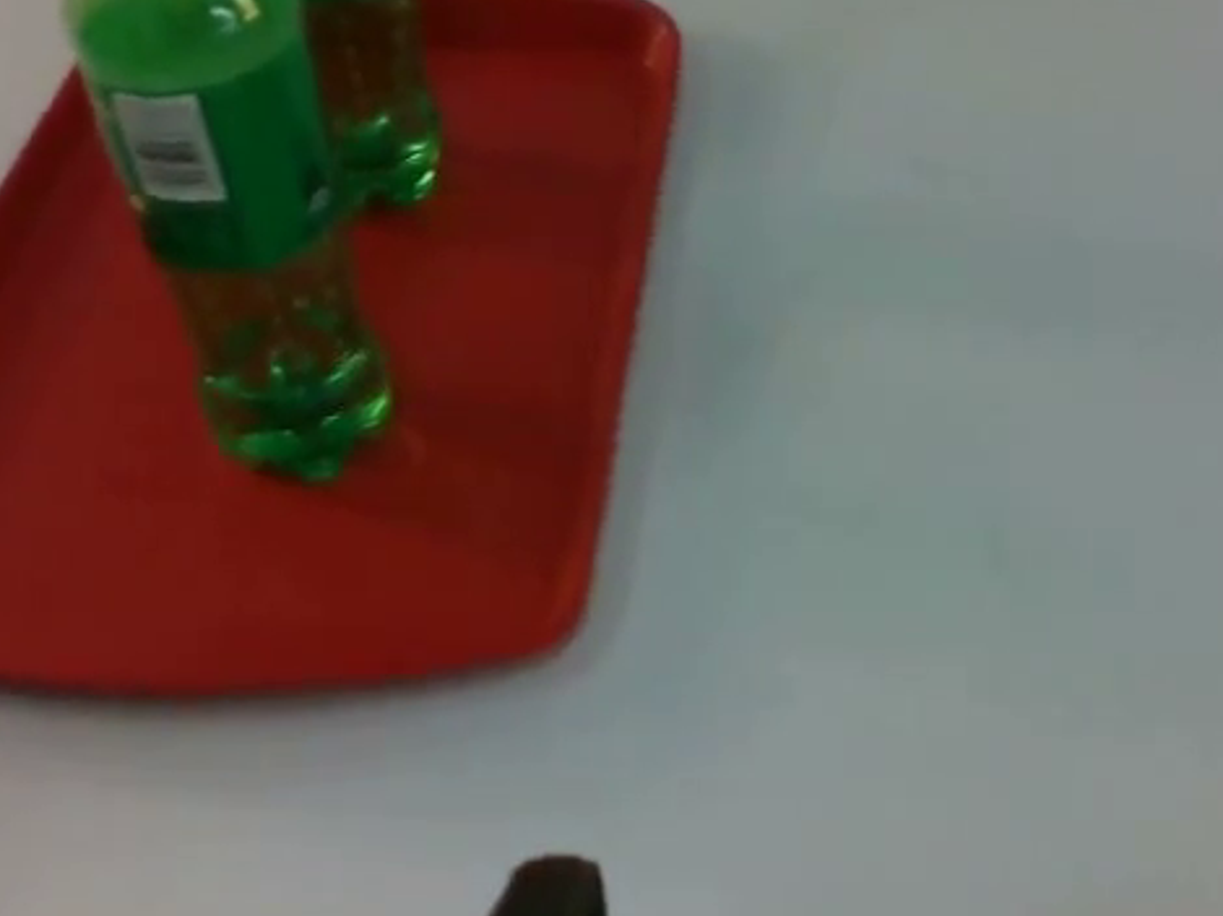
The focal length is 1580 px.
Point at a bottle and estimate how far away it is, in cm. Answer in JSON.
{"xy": [183, 3], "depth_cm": 41.3}
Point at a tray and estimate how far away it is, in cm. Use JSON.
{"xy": [55, 532], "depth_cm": 51.9}
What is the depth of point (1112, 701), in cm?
46.0
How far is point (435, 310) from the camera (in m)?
0.583
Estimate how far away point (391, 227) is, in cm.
61.6
